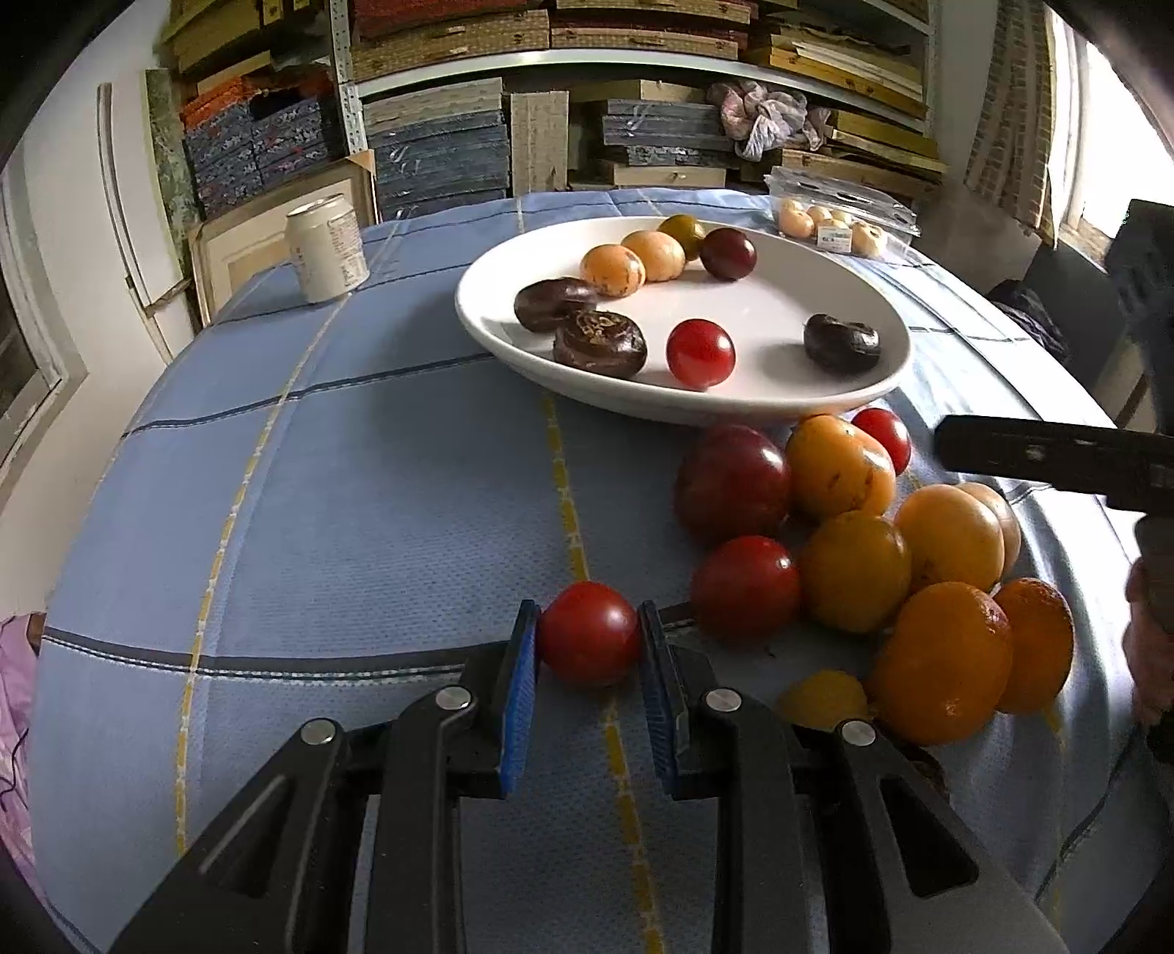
What's the grasp width for the small red tomato? In mm, please. Don't use digits.
Answer: twenty-six millimetres
The white oval plate or the small red tomato, which one's closer?
Answer: the small red tomato
From the camera, how far is the white can? In mm, please. Don't use digits.
Answer: two hundred seventy-six millimetres
